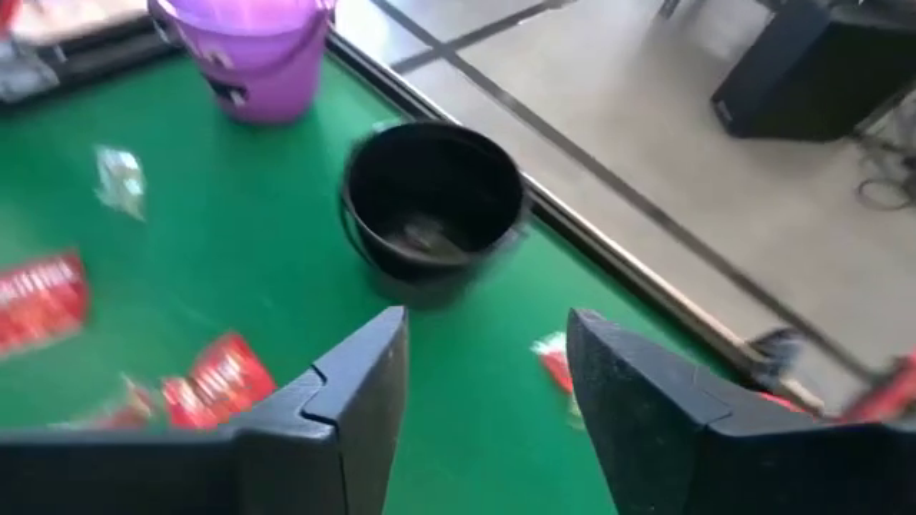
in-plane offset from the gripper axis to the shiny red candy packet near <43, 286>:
34.3 cm to the left / 10.0 cm down
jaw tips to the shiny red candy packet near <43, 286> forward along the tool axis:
24.2 cm
